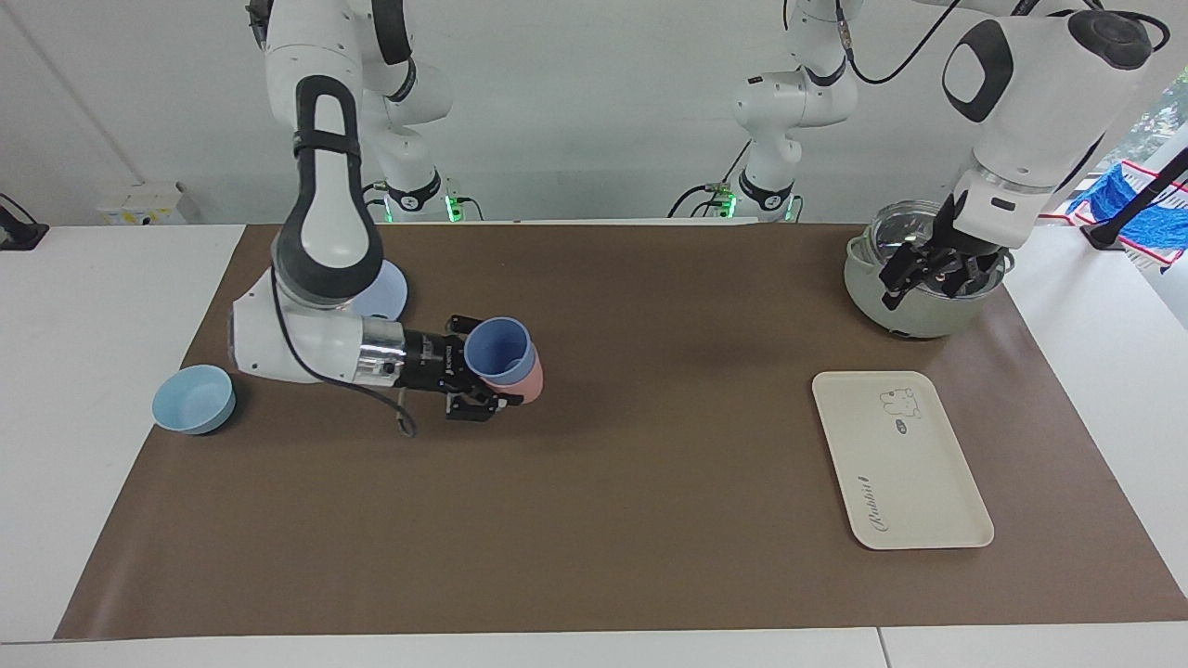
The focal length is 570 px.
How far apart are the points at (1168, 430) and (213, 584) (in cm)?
157.2
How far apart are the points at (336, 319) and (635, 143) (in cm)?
139.0
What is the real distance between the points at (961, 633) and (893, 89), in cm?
151.8
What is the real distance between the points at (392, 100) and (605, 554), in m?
0.893
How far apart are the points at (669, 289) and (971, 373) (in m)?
0.572
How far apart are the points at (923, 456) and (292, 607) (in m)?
0.991
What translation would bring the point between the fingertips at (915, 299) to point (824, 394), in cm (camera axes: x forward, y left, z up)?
25.1, 1.8, -15.2
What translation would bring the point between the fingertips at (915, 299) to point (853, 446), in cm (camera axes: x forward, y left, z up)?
19.7, -0.8, -23.2
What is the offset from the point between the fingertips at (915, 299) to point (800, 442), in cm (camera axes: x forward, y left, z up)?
20.6, 7.6, -22.6
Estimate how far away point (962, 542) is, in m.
0.859
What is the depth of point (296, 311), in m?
0.625
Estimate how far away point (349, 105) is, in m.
0.635
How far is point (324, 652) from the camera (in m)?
0.764
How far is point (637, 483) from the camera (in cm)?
90.7
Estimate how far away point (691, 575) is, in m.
0.829
